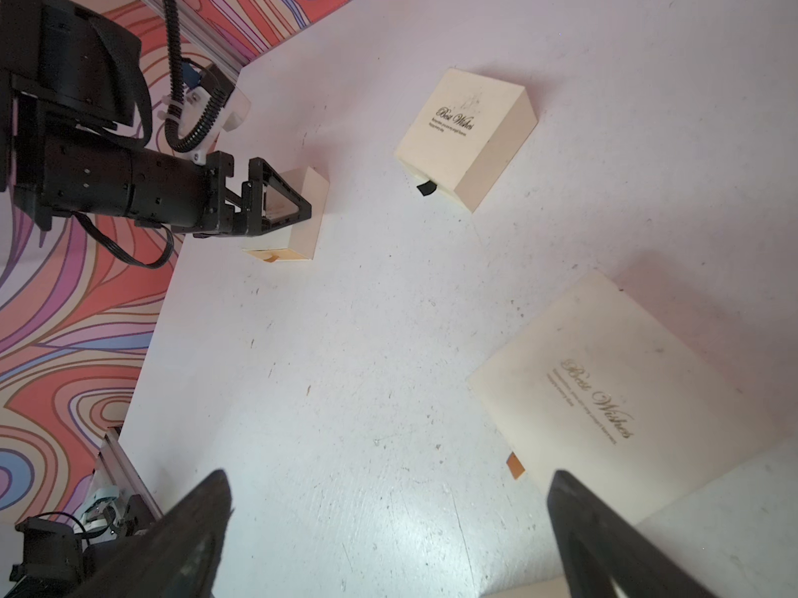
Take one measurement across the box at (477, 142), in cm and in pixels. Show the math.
Physical size: about 8.7 cm
Edge pixels: (423, 107), (508, 163)
Size in the image = sqrt((508 - 423)^2 + (163 - 107)^2) = 102 px
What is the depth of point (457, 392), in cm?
24.3
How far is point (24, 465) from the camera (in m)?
0.54
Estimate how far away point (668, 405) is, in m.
0.15
